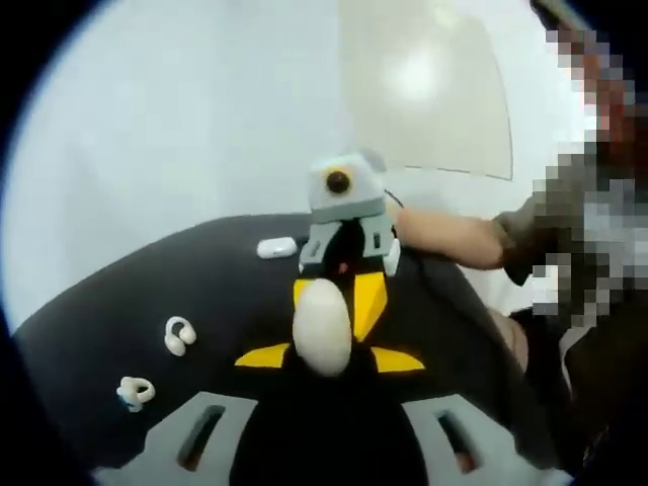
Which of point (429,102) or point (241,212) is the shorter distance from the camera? Point (429,102) is closer.
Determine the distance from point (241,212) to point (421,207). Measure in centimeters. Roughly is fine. It's about 63 cm.
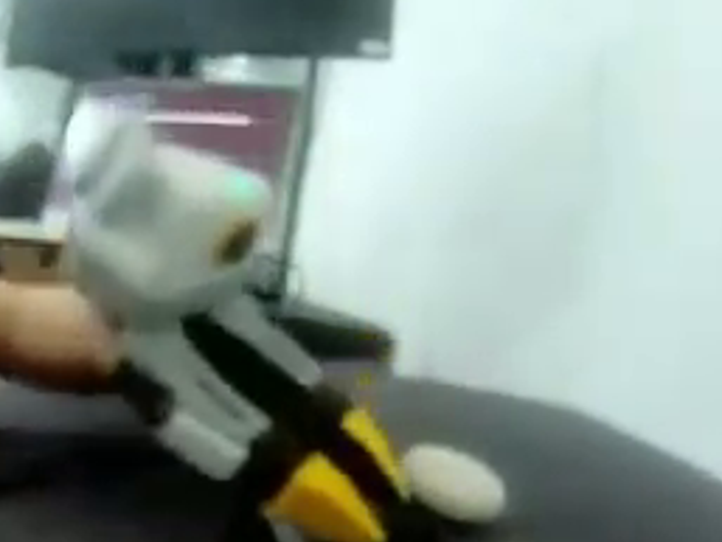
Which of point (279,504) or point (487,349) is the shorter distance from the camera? Point (279,504) is closer.
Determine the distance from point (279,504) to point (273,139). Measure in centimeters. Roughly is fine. It's about 61 cm.
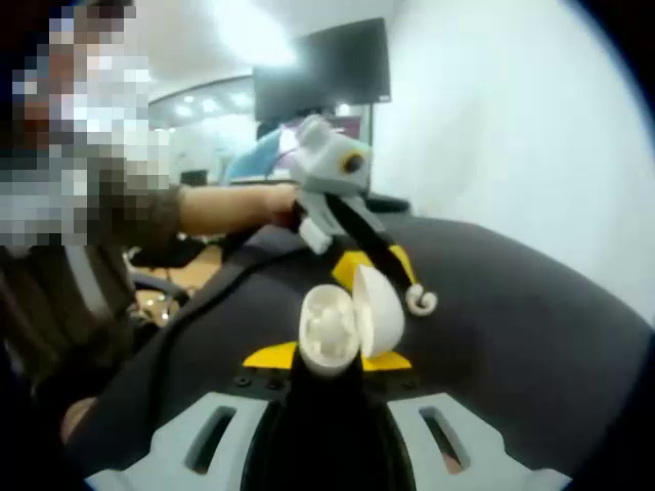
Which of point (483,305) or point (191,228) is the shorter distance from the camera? Point (483,305) is closer.
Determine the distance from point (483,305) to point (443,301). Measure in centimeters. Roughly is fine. It's about 5 cm.
